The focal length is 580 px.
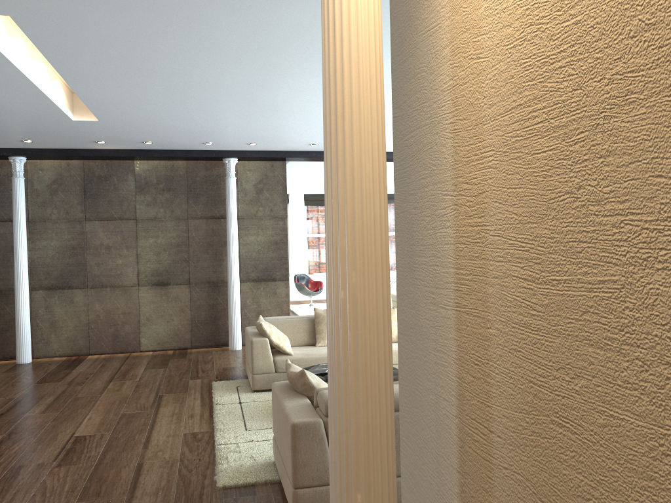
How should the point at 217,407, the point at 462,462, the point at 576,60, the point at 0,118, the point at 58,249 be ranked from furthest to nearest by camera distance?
the point at 58,249 → the point at 0,118 → the point at 217,407 → the point at 462,462 → the point at 576,60

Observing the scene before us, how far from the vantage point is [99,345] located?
8653 mm

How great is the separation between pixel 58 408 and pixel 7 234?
3.72 meters

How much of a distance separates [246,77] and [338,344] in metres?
3.93

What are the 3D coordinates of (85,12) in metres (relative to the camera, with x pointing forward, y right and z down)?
(3.49, -1.50, -1.44)

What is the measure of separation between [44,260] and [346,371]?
27.0 ft

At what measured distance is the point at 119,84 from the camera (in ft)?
16.6

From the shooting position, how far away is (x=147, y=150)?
8365 millimetres

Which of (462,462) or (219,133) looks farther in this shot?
(219,133)

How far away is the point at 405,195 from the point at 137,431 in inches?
158

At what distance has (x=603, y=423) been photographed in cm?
99

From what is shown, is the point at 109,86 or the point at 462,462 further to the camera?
the point at 109,86

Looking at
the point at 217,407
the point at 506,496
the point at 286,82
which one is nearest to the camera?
the point at 506,496

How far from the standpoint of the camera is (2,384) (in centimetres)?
691

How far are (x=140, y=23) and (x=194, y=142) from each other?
4.29 meters

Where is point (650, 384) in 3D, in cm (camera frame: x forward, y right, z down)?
(89, 48, 20)

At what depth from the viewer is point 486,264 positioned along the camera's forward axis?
1.40 m

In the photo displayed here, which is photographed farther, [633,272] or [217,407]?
[217,407]

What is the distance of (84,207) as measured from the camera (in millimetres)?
8603

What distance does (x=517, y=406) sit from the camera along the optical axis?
1.27 m

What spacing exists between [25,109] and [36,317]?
3.77 metres

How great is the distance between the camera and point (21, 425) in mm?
5247

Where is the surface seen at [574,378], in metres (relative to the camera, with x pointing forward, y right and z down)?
(1.07, 0.44, 0.23)
